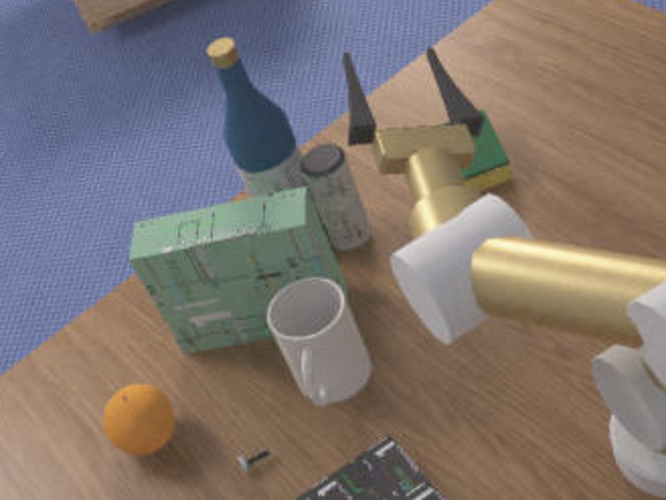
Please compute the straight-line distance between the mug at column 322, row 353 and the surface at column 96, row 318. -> Roughly 0.39m in a straight line.
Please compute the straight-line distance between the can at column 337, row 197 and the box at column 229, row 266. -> Roughly 0.16m in a straight line.
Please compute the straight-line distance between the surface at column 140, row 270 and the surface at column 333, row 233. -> Roughly 0.25m in a straight line.
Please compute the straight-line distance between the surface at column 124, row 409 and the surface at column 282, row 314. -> Roughly 0.20m in a straight line.
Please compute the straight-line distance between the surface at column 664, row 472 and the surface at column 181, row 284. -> Roughly 0.55m in a straight line.
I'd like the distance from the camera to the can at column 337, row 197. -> Roughly 1.41m.
